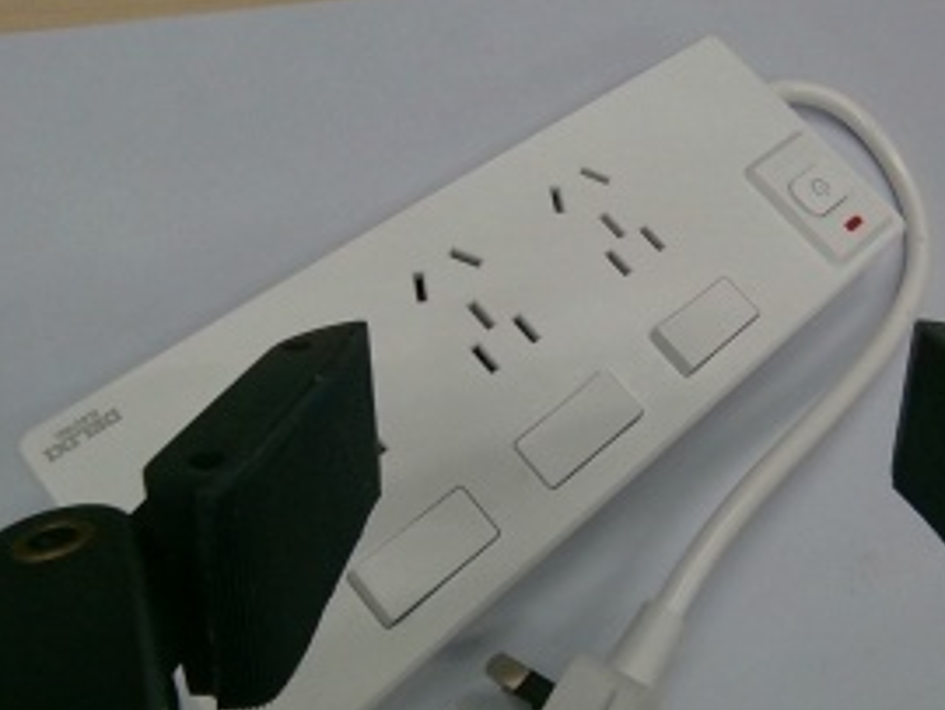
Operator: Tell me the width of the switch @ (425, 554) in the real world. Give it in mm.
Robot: I'd estimate 13mm.
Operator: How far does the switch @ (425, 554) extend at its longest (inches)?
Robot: Best guess, 1.1in.
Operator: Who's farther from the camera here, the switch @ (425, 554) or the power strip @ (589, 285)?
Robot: The power strip is farther.
